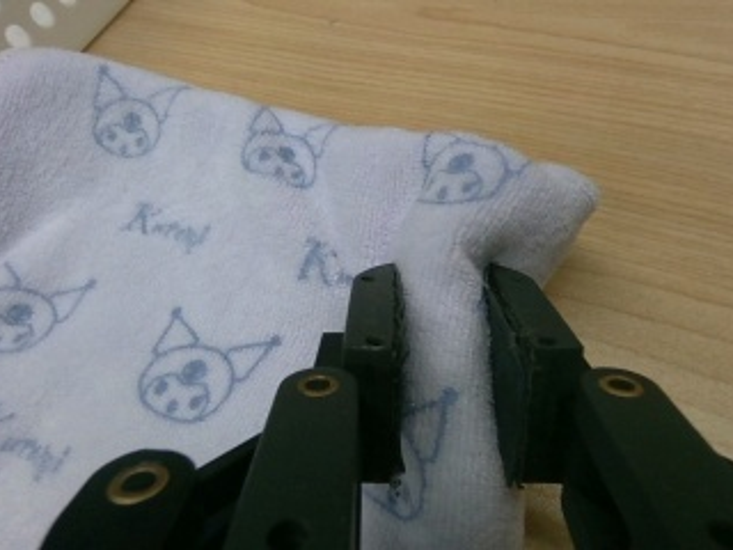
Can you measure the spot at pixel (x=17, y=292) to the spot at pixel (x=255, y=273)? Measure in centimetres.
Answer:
~5.3 centimetres
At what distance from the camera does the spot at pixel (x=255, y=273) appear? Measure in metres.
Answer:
~0.111 metres
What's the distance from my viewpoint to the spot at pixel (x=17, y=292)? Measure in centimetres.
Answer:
~11.4 centimetres
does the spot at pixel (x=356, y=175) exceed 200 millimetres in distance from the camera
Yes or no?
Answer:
No
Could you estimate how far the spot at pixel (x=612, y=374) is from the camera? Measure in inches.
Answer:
~2.6 inches
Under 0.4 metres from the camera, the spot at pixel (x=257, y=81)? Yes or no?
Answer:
Yes
